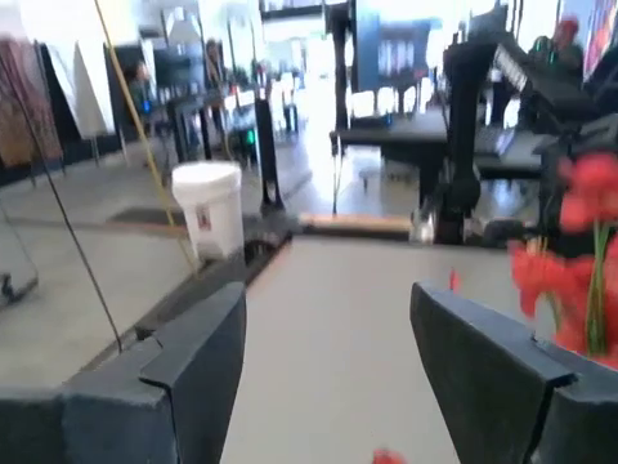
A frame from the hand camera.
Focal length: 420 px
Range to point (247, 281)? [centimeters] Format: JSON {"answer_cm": 81.4}
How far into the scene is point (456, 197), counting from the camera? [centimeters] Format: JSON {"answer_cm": 84.7}
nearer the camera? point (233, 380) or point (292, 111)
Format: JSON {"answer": "point (233, 380)"}
